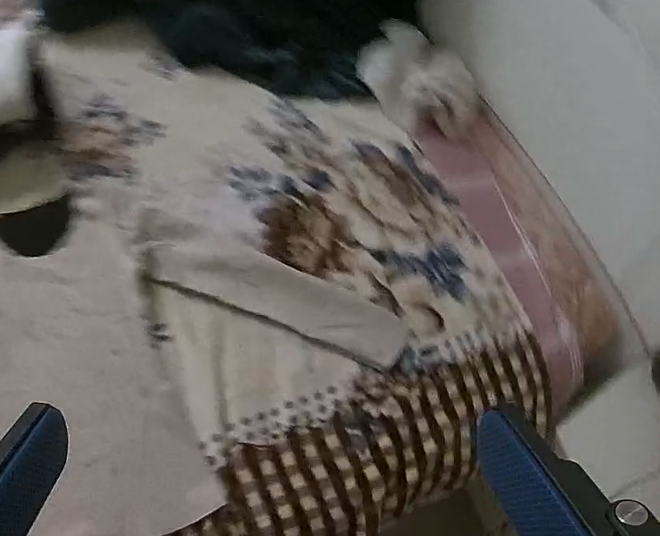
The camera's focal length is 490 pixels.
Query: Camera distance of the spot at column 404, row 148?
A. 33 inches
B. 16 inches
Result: A. 33 inches
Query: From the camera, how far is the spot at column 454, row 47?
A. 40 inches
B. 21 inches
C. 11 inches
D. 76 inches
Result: A. 40 inches
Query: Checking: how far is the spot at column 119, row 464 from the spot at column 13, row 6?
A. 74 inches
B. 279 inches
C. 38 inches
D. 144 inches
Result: C. 38 inches
